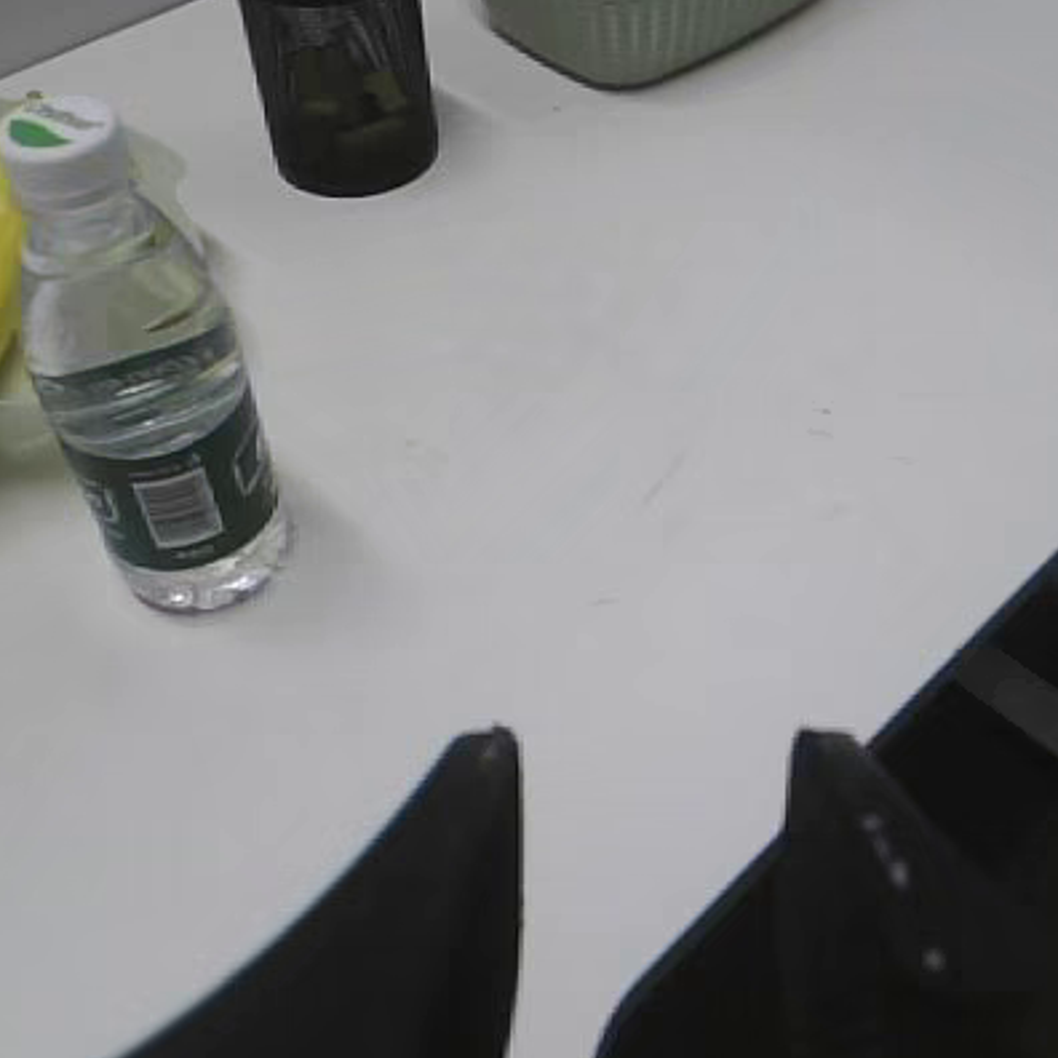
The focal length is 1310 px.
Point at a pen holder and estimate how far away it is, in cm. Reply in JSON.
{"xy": [332, 28], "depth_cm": 55.3}
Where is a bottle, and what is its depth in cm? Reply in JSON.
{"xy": [129, 345], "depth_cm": 36.4}
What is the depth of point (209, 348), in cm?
37.5
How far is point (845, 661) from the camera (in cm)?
42.4
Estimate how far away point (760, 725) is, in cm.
40.8
